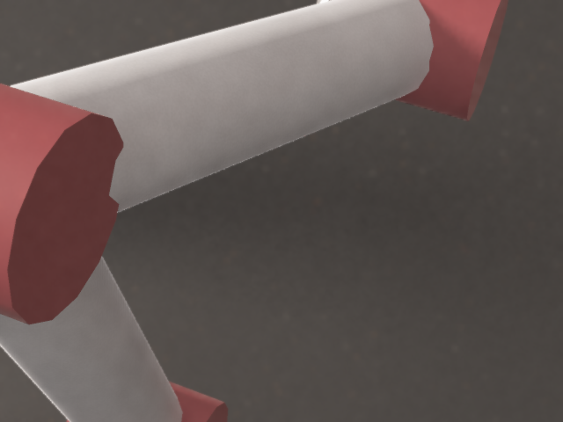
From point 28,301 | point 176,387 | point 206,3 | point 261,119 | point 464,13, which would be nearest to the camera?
point 28,301

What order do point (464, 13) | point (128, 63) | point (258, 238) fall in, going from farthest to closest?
1. point (258, 238)
2. point (464, 13)
3. point (128, 63)

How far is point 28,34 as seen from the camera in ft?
2.439

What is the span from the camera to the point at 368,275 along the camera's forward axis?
0.610m

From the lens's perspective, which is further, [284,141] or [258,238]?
[258,238]

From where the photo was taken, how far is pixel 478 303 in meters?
0.597

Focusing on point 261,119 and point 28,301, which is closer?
point 28,301

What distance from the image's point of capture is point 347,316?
0.591m

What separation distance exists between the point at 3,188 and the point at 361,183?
459 millimetres

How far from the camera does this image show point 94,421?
1.150 ft

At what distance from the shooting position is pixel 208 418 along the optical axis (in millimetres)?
422

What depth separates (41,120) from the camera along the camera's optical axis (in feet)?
0.717

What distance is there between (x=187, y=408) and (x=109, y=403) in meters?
0.091

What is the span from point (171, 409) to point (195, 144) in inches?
6.38

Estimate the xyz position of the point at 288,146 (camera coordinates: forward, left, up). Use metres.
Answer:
(0.675, -0.005, 0.044)

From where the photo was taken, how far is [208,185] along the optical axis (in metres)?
0.654

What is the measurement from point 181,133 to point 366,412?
1.075 ft

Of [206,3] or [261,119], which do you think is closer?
[261,119]

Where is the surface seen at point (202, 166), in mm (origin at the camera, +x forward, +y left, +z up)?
(277, 22, 12)

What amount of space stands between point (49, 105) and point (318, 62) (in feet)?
0.338

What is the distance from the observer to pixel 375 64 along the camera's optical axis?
324 millimetres

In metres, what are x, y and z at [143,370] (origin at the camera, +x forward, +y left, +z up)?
(0.346, 0.048, -0.056)

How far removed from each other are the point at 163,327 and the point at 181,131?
0.338 metres
